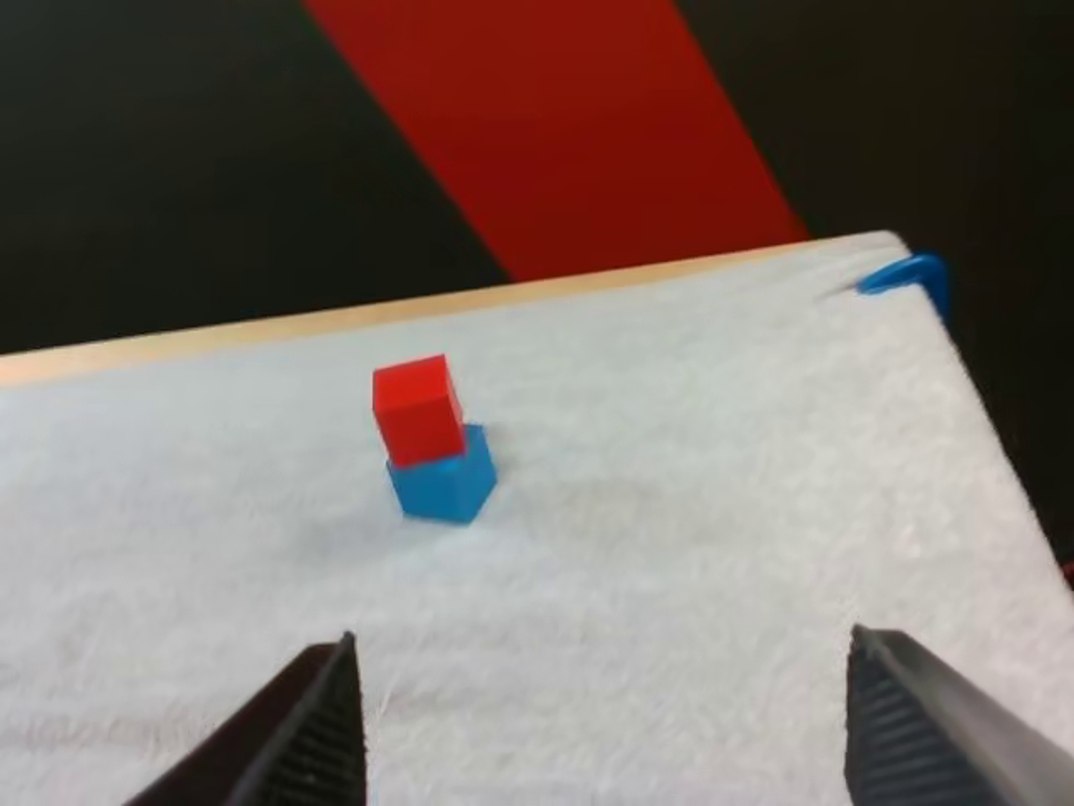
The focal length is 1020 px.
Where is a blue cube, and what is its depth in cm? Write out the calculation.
Position in the image: (448, 487)
Edge pixels: (402, 505), (493, 461)
Size in the image = sqrt((493 - 402)^2 + (505 - 461)^2) = 101 px
Actual size ≈ 5.4 cm
Distance from the camera = focal length * actual size / size in the image = 1020 * 5.4 / 101 = 54.5 cm
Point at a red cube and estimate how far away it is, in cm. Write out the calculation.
Position in the image: (415, 403)
Edge pixels: (406, 364), (428, 460)
Size in the image = sqrt((428 - 406)^2 + (460 - 364)^2) = 98 px
Actual size ≈ 5.1 cm
Distance from the camera = focal length * actual size / size in the image = 1020 * 5.1 / 98 = 53.1 cm
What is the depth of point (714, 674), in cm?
43.1
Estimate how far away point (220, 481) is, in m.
0.612
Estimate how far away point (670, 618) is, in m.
0.460
